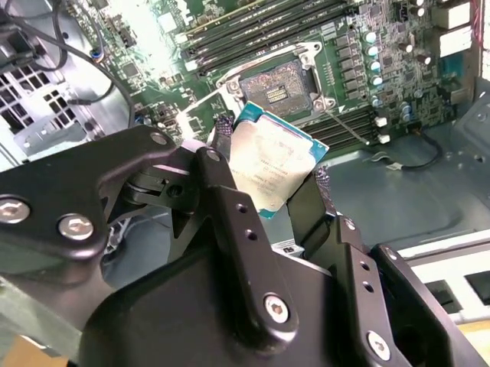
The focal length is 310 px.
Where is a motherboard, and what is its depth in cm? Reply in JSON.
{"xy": [375, 66], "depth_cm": 27.2}
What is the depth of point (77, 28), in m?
0.28
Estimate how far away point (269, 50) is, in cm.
27.2
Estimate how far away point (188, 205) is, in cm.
11.0
